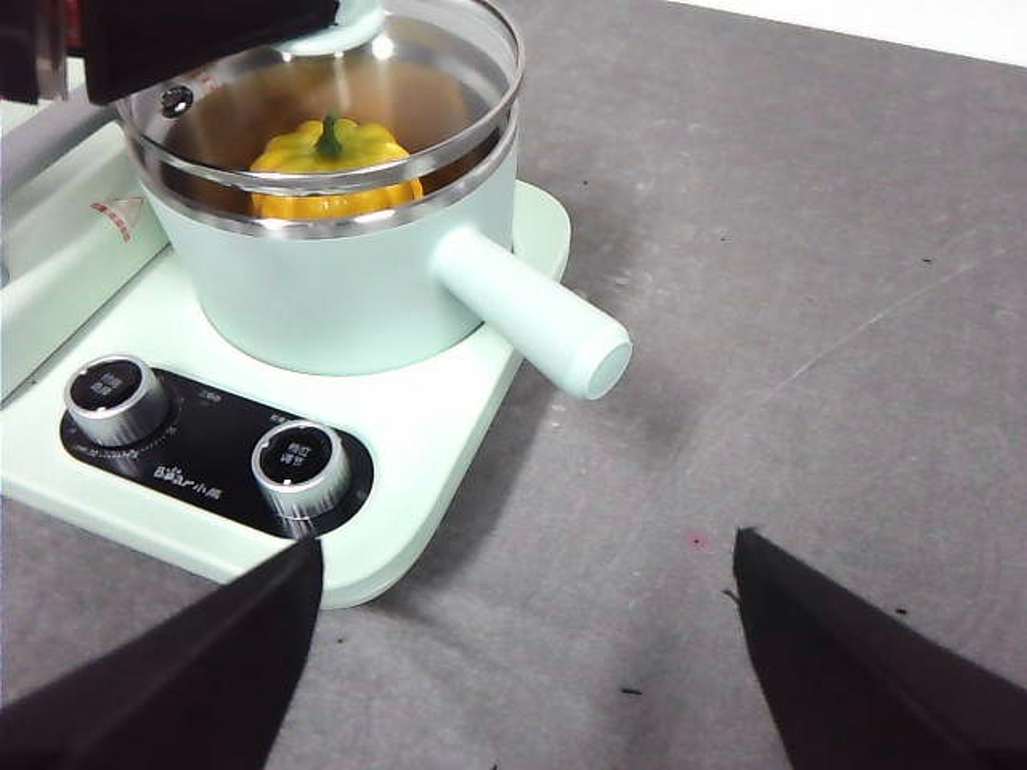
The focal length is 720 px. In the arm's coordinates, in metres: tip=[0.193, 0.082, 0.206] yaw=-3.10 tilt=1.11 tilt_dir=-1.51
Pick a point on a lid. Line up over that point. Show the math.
Lid: pixel (190, 121)
Where the gripper would land: below the image
Error right in the image ≈ -0.146 m
Error up in the image ≈ 0.232 m
Image right, in the arm's axes = (cos(yaw), sin(yaw)) = (cos(-3.10), sin(-3.10)) = (-0.999, -0.042)
Image up, in the arm's axes = (-sin(yaw), cos(yaw)) = (0.042, -0.999)
Move = error right * image right + error up * image up = -0.146 * (-0.999, -0.042) + 0.232 * (0.042, -0.999) = (0.156, -0.226) m
New position = tip + move = (0.193, 0.082) + (0.156, -0.226) = (0.349, -0.144) m
Distance to move = sqrt(0.156^2 + (-0.226)^2) = 0.275 m
Lined up already (within 0.02 m)? 0.275 >= 0.02, so no
